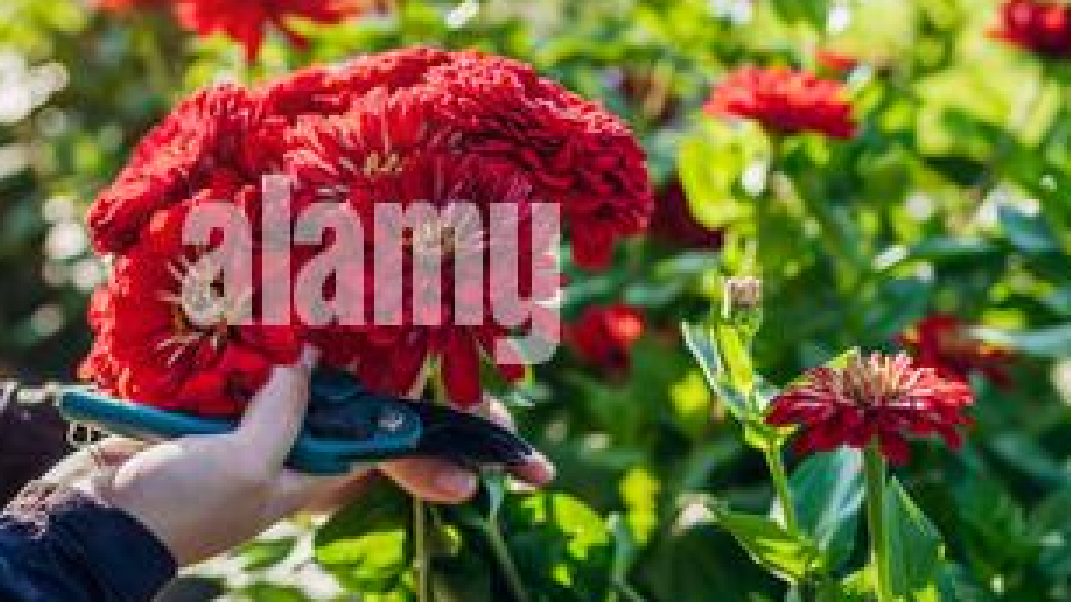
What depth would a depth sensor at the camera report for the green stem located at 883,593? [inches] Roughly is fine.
About 48 inches
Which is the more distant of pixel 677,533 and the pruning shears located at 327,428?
Pixel 677,533
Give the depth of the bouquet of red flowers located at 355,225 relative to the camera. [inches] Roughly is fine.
About 44 inches
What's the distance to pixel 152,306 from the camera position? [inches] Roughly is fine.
About 46 inches
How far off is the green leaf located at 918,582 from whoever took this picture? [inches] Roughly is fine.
About 48 inches
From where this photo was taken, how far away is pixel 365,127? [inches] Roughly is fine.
About 46 inches
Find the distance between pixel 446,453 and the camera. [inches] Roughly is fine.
About 48 inches
